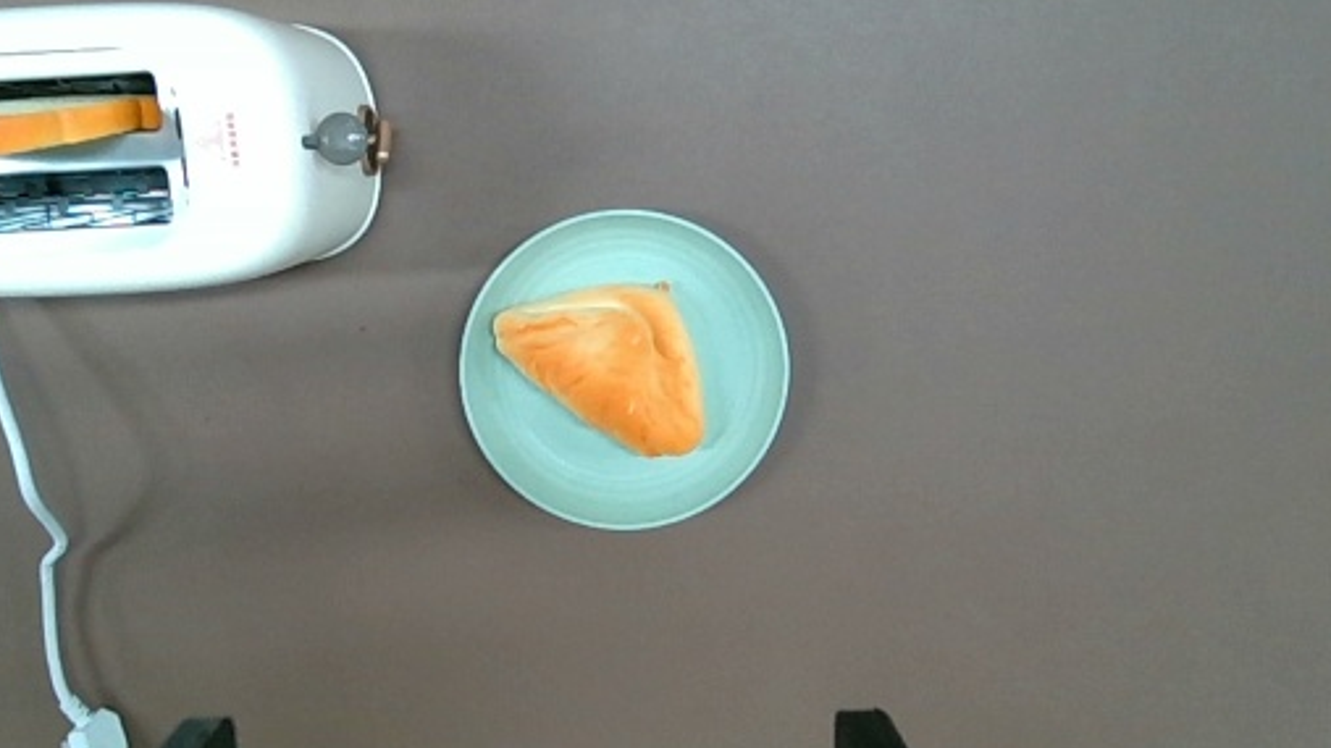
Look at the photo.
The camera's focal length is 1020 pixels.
To reach the toaster from the image centre, should the gripper move away from or towards the image's right edge? -> Away from.
To push the toaster off the nearer of the photo's left and right edges, which side of it do I poke, left or right? -> Right.
